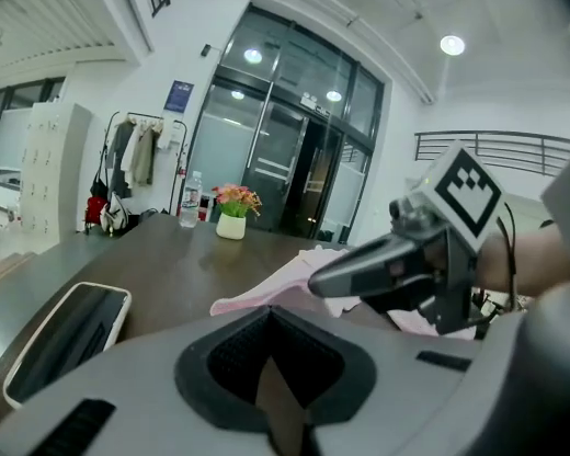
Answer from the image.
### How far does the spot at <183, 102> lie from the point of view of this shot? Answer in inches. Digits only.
63.7

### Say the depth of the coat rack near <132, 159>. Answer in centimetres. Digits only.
122.7

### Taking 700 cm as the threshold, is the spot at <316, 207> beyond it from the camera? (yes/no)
no

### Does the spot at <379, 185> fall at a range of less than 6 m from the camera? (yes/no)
yes

